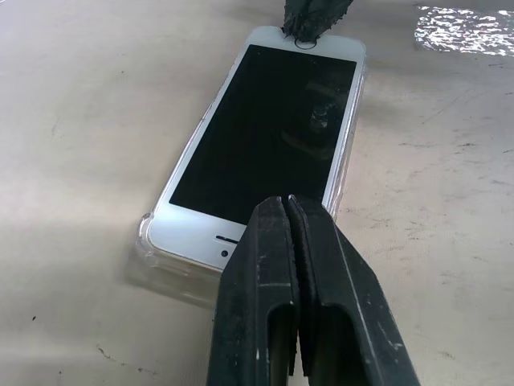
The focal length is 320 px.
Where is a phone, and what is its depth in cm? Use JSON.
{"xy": [271, 136], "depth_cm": 12.6}
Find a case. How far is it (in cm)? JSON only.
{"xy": [193, 281], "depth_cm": 10.1}
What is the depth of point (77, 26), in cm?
17.8
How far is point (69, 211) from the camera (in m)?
0.117
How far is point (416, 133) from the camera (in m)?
0.133
